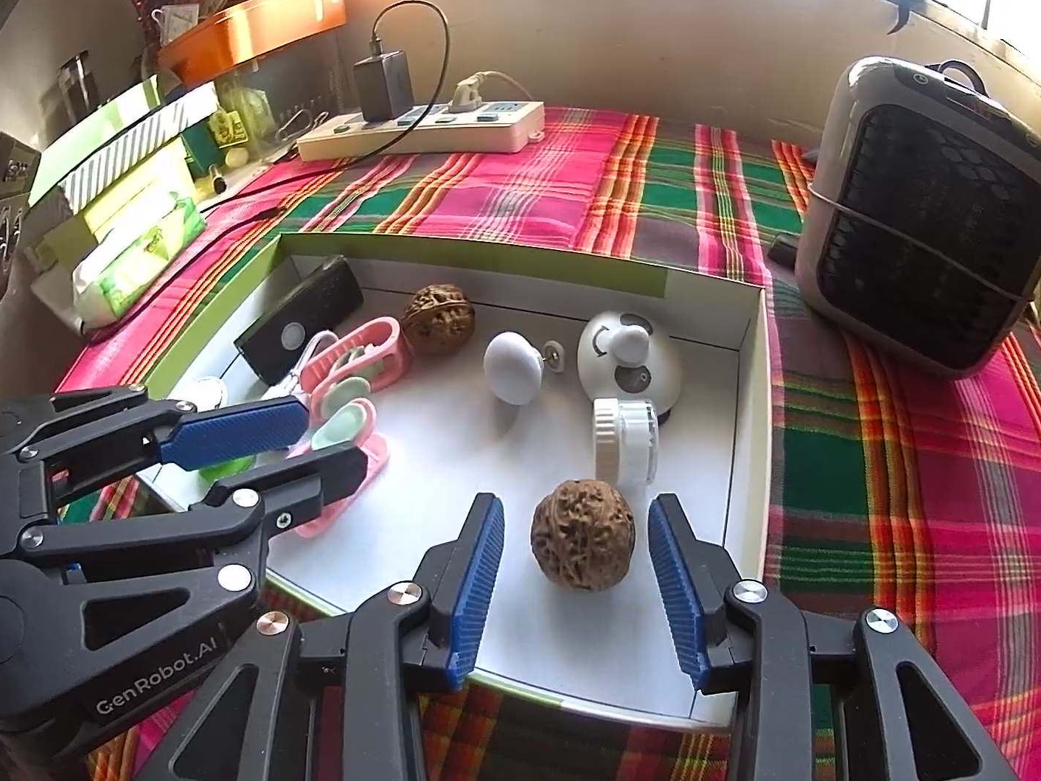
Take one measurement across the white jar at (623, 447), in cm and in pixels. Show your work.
Physical size ≈ 1.8 cm
Edge pixels: (594, 448), (657, 446)
Size in the image = √((657 − 594)² + (448 − 446)²) = 63 px
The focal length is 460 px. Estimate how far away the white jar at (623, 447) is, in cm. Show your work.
Distance = focal length × physical size / size in the image = 460 × 1.8 / 63 = 13.1 cm
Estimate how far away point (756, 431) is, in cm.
12.7
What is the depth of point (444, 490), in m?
0.144
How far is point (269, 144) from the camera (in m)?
0.406
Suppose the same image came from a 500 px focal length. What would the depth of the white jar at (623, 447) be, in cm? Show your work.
Distance = focal length × physical size / size in the image = 500 × 1.8 / 63 = 14.3 cm
